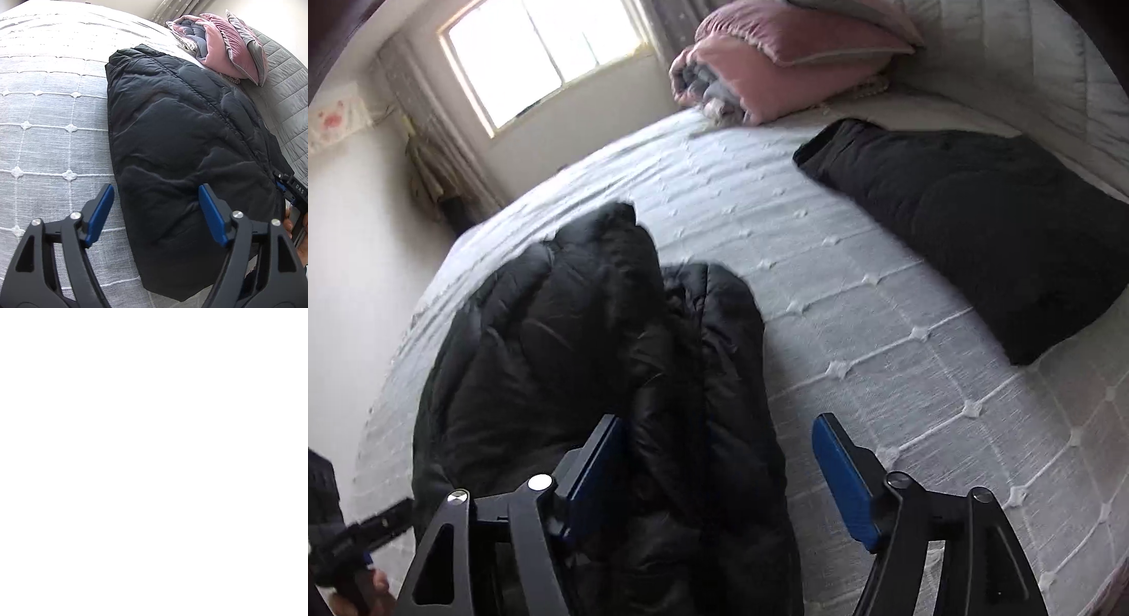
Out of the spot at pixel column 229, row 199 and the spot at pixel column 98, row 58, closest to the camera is the spot at pixel column 229, row 199.
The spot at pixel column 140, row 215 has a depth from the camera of 11 cm.
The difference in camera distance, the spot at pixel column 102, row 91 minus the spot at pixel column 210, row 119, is 11 cm.
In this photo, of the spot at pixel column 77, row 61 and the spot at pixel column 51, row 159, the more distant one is the spot at pixel column 77, row 61.
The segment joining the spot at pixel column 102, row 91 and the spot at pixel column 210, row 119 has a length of 20 cm.
